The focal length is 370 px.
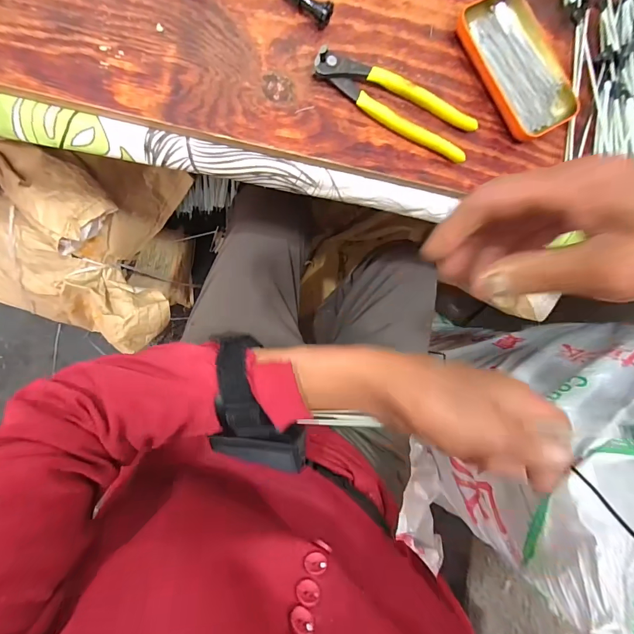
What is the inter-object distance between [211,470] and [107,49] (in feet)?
1.234

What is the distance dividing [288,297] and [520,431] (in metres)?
0.365

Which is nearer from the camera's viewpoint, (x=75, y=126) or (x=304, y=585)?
(x=304, y=585)

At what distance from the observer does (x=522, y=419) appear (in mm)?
233

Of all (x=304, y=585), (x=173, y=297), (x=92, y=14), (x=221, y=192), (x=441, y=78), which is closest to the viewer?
(x=304, y=585)

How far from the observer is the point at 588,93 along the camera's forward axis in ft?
1.325

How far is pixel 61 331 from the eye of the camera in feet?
3.146

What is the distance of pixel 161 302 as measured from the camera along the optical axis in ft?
2.366

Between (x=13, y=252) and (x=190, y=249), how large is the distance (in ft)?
1.214

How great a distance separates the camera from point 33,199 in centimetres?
49.5

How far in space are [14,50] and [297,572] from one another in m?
0.441

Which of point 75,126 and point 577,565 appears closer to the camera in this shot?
point 75,126

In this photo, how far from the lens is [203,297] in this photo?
51.6 centimetres

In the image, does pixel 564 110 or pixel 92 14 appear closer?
pixel 92 14

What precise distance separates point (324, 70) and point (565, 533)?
1.820ft

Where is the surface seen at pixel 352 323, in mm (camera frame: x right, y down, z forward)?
(54, 7, 594)

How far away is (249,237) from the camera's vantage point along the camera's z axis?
1.681 feet

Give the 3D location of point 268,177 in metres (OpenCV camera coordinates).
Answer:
(-0.049, -0.138, 0.350)

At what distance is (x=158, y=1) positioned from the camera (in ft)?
1.009

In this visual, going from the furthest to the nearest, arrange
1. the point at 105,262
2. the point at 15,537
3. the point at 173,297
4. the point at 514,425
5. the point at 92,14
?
the point at 173,297 → the point at 105,262 → the point at 92,14 → the point at 514,425 → the point at 15,537

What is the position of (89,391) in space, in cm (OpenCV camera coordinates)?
(-14.2, 4.5, 21.8)

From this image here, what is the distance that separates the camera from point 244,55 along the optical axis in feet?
1.060

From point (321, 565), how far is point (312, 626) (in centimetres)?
2.6
